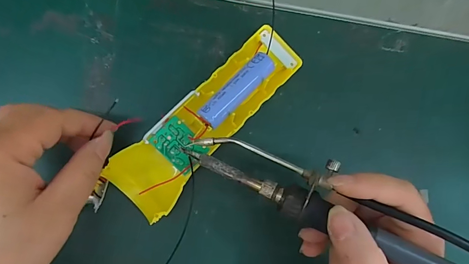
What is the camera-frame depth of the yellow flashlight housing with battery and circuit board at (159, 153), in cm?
24.7
